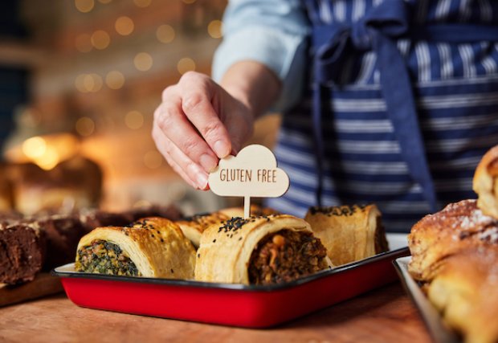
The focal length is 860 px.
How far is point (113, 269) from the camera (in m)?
0.793
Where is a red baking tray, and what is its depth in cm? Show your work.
Position in the image: (231, 294)
Edge pixels: (72, 301), (395, 279)
Size in pixels = √((395 - 72)² + (301 - 279)²) = 324 px
Actual size ≈ 27.6 cm
Distance = focal length × actual size / size in pixels = 860 × 27.6 / 324 = 73.3 cm
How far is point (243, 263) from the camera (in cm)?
71.1
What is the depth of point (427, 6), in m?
1.056
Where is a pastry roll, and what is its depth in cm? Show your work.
Position in the image: (259, 251)
Edge pixels: (197, 255), (324, 247)
Size in pixels = √((324 - 197)² + (255 - 247)²) = 127 px
Actual size ≈ 10.8 cm
Distance = focal length × actual size / size in pixels = 860 × 10.8 / 127 = 73.1 cm
